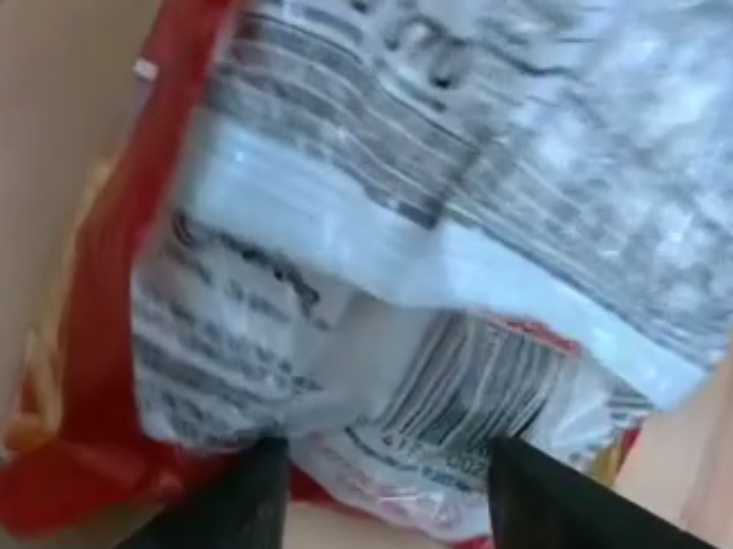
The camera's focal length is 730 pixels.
my fingertips and the wrapper located at <388, 467>: how far apart?
Answer:
0.6 cm.
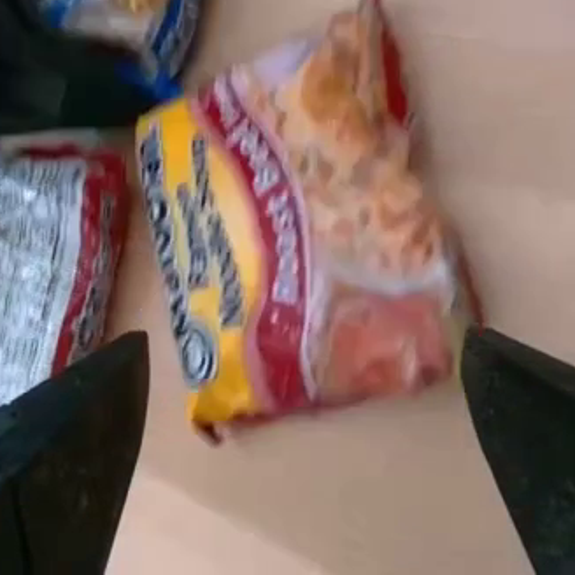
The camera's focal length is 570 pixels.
my fingertips and the beef packet located at <297, 244>: how far apart?
Options: 6.3 cm | 11.2 cm | 35.0 cm | 19.8 cm
Answer:
6.3 cm
